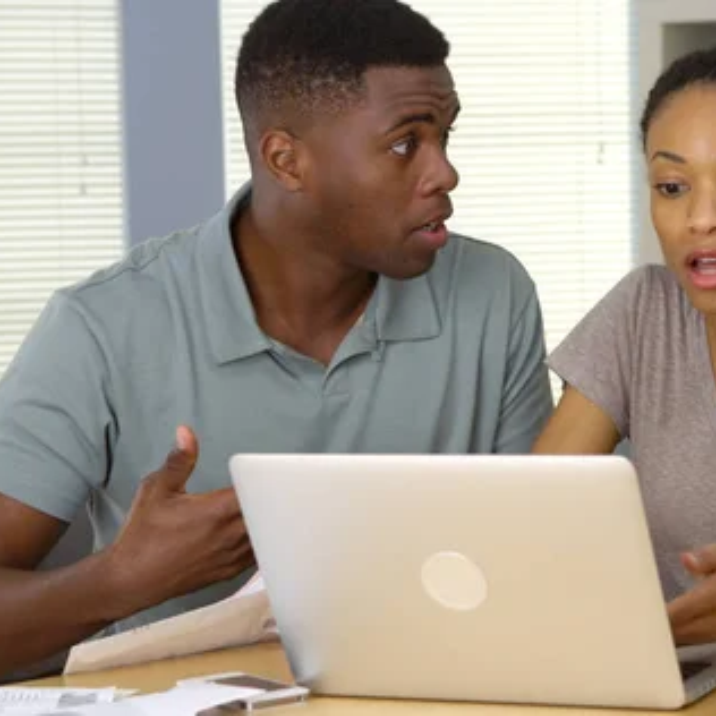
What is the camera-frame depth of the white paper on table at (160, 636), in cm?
185.7
